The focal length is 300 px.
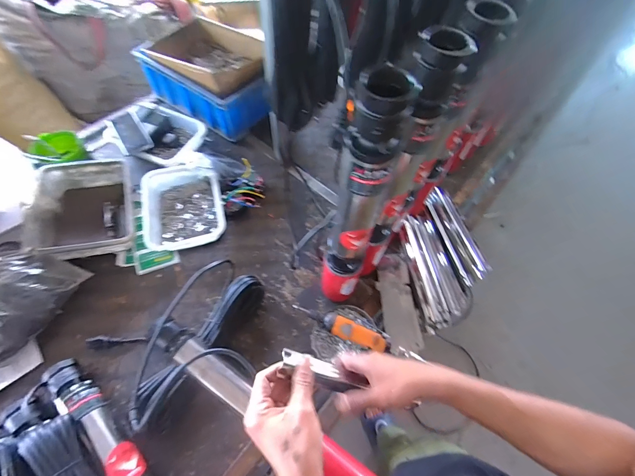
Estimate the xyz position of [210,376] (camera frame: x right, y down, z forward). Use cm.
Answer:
(-20.2, 26.1, 56.6)

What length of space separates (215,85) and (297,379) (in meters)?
0.832

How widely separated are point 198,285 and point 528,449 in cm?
66.4

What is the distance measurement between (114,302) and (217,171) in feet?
1.349

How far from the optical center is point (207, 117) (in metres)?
0.968

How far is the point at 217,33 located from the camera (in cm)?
106.1

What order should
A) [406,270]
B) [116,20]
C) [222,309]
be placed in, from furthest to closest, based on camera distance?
[116,20], [406,270], [222,309]

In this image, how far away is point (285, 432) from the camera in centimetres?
31.8

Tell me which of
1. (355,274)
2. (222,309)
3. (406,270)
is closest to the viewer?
(355,274)

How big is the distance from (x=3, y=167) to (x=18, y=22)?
1.301 m

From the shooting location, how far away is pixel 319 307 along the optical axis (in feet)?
2.334

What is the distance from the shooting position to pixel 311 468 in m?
0.307

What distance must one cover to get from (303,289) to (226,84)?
625 mm

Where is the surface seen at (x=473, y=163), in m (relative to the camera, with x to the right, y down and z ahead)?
(0.485, -0.230, 0.932)

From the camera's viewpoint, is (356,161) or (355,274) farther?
(355,274)

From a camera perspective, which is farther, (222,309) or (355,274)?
(222,309)

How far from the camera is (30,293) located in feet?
2.064

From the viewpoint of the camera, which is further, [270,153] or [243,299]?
[270,153]

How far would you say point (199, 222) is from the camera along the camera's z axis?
791 mm

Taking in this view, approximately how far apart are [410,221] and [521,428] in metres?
0.531

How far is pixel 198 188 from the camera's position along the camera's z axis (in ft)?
2.770

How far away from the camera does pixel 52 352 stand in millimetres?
648

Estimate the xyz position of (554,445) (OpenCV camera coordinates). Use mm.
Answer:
(279, 245, 353)
